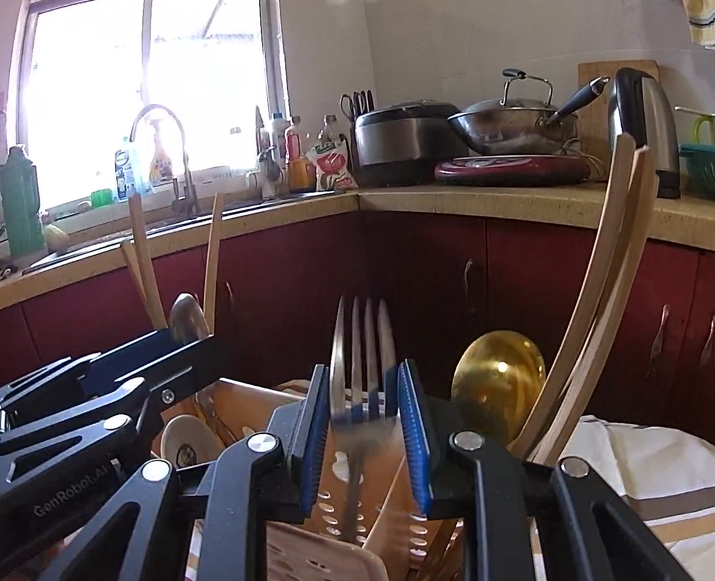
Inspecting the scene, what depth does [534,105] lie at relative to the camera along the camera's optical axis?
615 mm

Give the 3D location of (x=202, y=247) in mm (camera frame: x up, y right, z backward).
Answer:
(82, -302, -644)

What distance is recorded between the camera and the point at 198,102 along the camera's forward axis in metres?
1.153

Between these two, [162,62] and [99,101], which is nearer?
[99,101]

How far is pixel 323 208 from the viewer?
78.9 cm

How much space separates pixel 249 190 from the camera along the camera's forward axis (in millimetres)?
1179

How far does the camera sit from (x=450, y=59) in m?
1.103

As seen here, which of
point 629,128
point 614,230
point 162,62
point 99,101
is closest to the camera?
point 614,230

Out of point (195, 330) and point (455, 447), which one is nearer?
point (455, 447)

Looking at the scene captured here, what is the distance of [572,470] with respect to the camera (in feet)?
0.200

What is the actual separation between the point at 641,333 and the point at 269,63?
1.577m

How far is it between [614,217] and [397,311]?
76.5 centimetres

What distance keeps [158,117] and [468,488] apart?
135.8cm

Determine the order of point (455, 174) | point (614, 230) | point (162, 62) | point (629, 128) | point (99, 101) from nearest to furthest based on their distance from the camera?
point (614, 230)
point (629, 128)
point (455, 174)
point (99, 101)
point (162, 62)

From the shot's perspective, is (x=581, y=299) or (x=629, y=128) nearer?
(x=581, y=299)

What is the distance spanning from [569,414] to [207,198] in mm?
1269

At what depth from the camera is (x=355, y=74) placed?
55.17 inches

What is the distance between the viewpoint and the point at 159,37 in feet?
3.237

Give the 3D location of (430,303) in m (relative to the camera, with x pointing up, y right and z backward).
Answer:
(-0.028, 0.153, -0.739)

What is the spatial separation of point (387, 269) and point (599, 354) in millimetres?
744

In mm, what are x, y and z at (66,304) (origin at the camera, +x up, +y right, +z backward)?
(-26, -542, -496)

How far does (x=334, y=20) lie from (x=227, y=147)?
2.568 ft

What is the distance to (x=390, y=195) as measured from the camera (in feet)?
2.448
